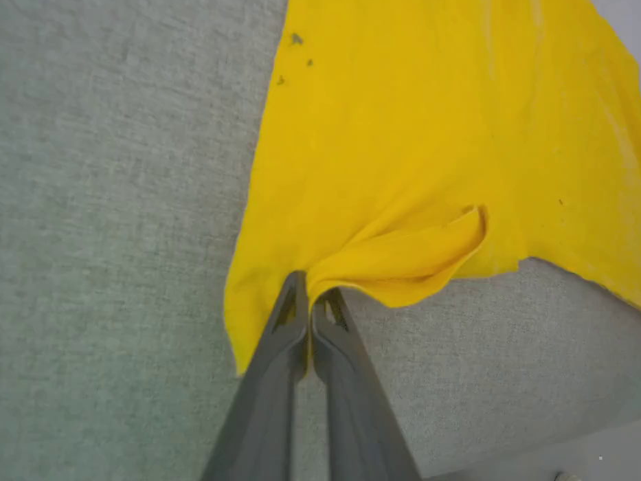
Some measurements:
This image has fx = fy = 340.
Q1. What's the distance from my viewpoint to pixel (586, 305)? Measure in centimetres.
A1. 23.1 centimetres

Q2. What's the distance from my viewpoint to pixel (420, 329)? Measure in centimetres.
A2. 15.4 centimetres

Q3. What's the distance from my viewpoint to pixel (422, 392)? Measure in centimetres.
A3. 15.8 centimetres

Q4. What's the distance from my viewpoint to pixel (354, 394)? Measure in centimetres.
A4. 6.4 centimetres

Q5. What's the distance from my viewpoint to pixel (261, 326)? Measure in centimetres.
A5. 11.0 centimetres

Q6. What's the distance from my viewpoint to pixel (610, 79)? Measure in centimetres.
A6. 26.4 centimetres

